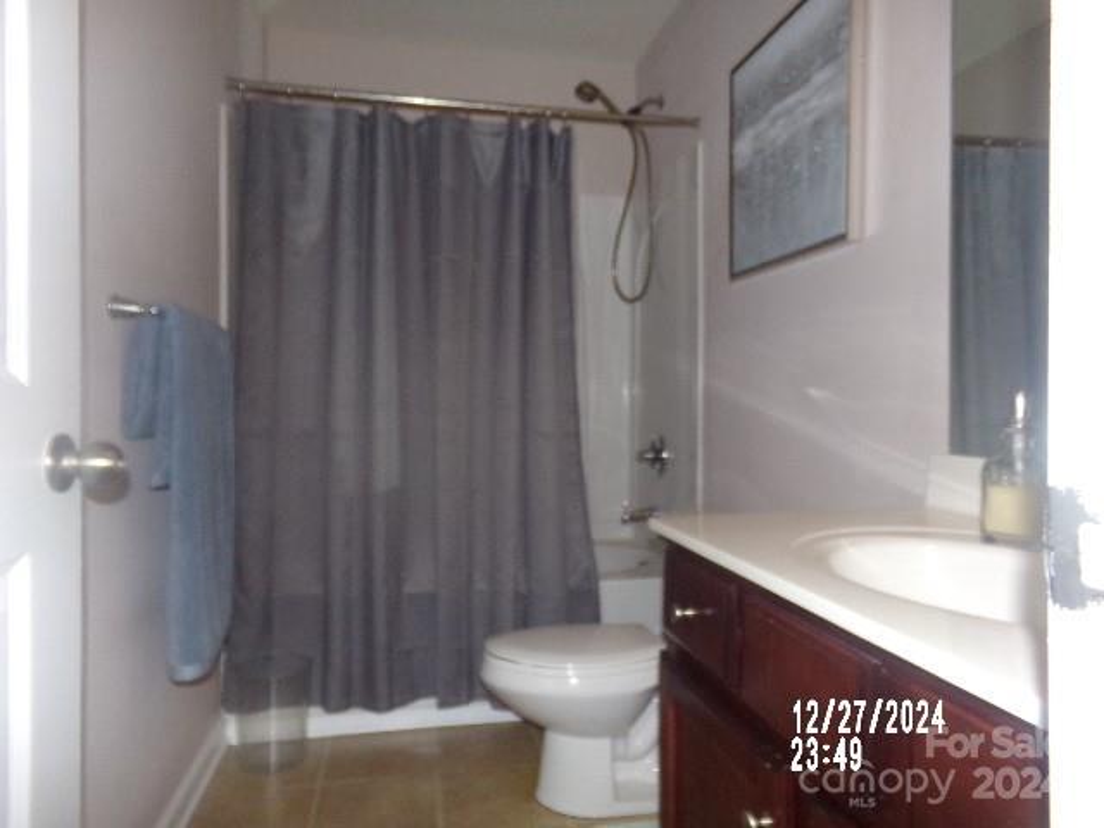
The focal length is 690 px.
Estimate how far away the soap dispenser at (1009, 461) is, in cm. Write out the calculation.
Edges: (1018, 391), (1018, 545)
True span ≈ 20.5 cm
Apparent span = 545 − 391 = 154 px
Depth = focal length × true span / apparent span = 690 × 20.5 / 154 = 91.9 cm
